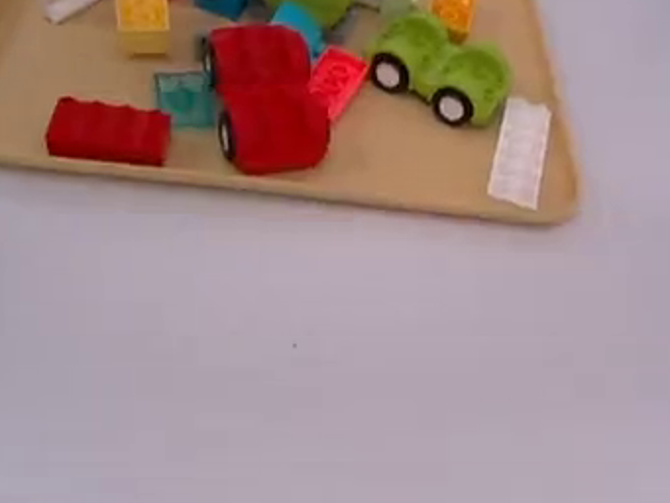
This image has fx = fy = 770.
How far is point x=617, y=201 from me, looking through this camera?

I'd say 501 mm.

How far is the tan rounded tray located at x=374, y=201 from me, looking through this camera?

I'd say 457 mm.

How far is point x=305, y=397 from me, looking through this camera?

I'd say 378 mm.

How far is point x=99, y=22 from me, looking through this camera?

I'd say 519 mm.

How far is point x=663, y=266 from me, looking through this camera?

I'd say 473 mm.

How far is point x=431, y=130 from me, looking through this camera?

I'd say 507 mm.

